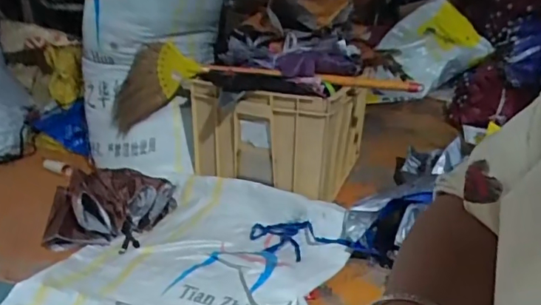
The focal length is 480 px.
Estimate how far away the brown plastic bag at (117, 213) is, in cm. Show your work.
Endpoints: (51, 205), (175, 208)
Real span ≈ 33.3 cm
Span in pixels = √((175 - 51)² + (208 - 205)²) = 124 px
Depth = focal length · real span / span in pixels = 480 · 33.3 / 124 = 128.9 cm
